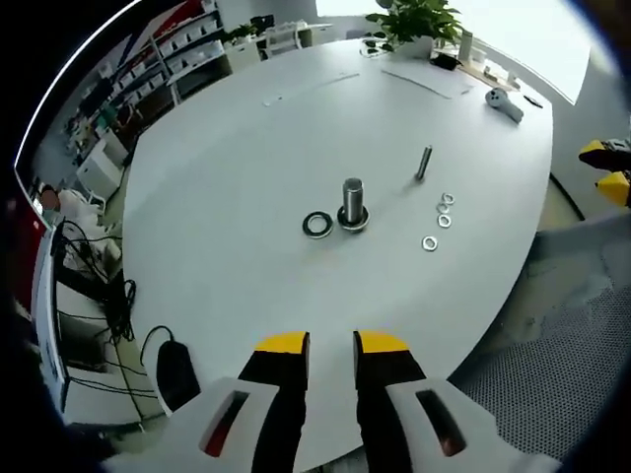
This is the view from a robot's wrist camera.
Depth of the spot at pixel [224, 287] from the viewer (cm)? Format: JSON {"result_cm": 22.7}
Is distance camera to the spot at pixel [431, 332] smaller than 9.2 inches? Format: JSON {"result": true}
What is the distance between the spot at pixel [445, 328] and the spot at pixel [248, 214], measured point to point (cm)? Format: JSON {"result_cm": 28.0}
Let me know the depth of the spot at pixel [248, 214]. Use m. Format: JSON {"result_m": 0.270}
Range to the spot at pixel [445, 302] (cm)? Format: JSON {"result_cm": 19.4}
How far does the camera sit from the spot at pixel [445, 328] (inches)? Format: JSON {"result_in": 7.1}
